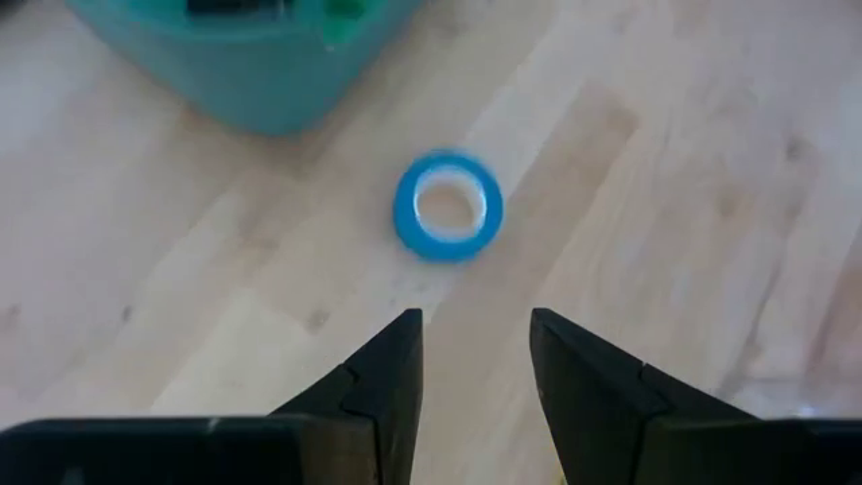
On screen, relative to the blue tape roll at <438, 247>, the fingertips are lower.
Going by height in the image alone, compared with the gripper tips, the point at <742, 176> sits higher.
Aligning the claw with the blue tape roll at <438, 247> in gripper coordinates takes 0.3 inches left and 1.1 inches down.
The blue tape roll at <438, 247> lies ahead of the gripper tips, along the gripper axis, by 5.3 inches.
